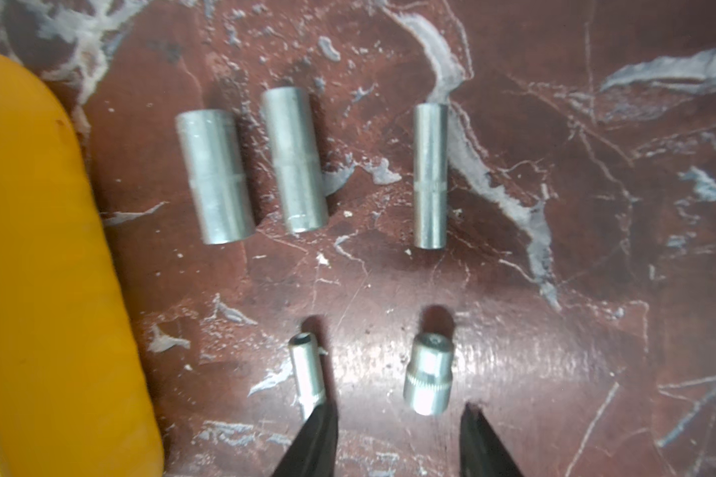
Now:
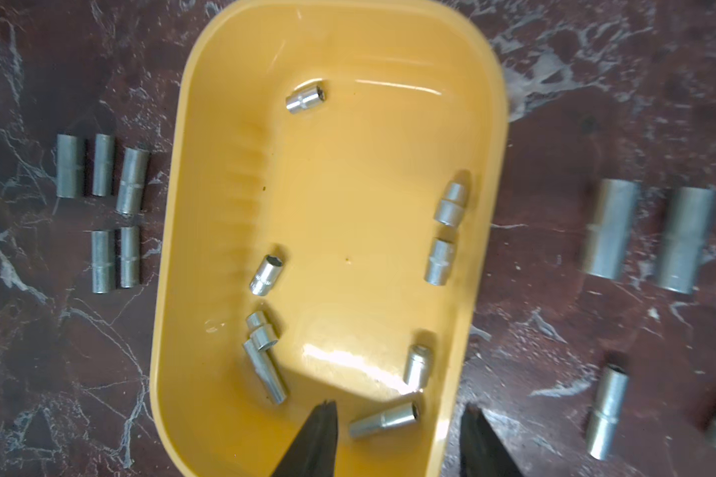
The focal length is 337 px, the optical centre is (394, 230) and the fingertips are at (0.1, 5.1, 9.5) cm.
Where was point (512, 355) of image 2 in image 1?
[216, 356]
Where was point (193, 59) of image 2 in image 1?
out of view
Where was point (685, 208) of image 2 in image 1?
[273, 121]
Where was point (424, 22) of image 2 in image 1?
out of view
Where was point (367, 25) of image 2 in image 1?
out of view
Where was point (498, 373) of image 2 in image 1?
[213, 381]
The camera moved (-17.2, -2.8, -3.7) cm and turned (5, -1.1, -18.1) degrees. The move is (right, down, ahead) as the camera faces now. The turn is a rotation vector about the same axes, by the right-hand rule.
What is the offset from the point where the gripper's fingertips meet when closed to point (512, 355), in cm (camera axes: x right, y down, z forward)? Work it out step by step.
Match in image 1: (216, 356)
Lens distortion: small
With the camera's turn undone = (216, 356) rotated by (-5, 1.1, 18.1) degrees = (184, 326)
Parallax in x = 184 - 512 = -328 px
Pixels from centre = 184 - 394 = -210 px
Depth = (focal length × move right - pixels from centre × move ahead) / parallax = (337 × (-17.2) - (-210) × (-3.7)) / (-328) = (-5796.4 - 777) / (-328) = -6573.4 / (-328) = 20.0 cm
Right of the camera ≈ 7.1 cm
Down from the camera ≈ 7.0 cm
Offset = (right, down, depth) - fingertips = (7.1, 7.0, 20.0) - (0.1, 5.1, 9.5) = (7.0, 1.9, 10.5) cm
Between the fingers? no
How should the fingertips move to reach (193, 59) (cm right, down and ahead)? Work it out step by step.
Match in image 1: out of view, so can't triangulate
Estimated depth ≈ 17.0 cm
Right of the camera ≈ -10.2 cm
Down from the camera ≈ -8.0 cm
Offset = (right, down, depth) - fingertips = (-10.2, -8.0, 17.0) - (0.1, 5.1, 9.5) = (-10.3, -13.1, 7.5) cm
Between the fingers? no
